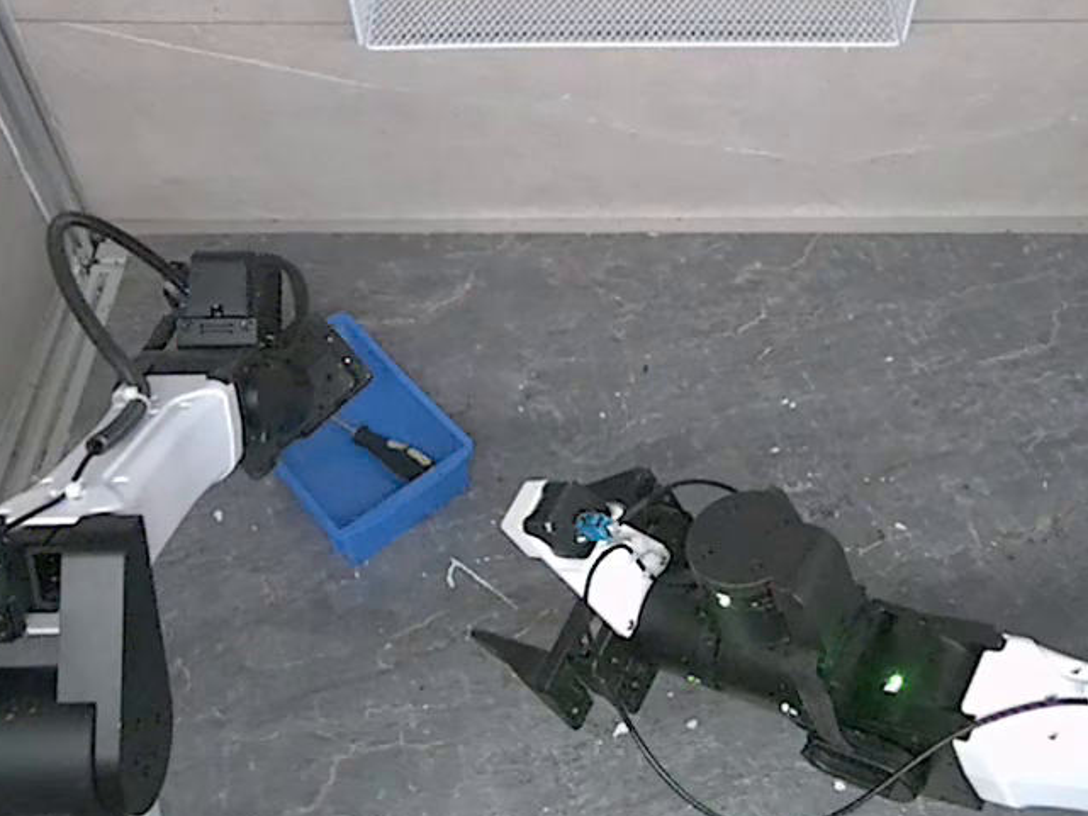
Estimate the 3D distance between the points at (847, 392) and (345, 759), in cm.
52.4
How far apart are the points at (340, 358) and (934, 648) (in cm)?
49.9
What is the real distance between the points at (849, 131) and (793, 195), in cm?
9.6
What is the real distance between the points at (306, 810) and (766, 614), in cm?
46.1
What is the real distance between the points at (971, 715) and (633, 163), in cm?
75.1
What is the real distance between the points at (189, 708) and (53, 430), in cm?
32.3
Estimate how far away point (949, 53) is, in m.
1.112
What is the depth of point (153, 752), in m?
0.535
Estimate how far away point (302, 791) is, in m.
0.879
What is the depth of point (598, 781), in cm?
88.5
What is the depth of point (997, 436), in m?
1.078
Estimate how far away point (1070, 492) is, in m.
1.043
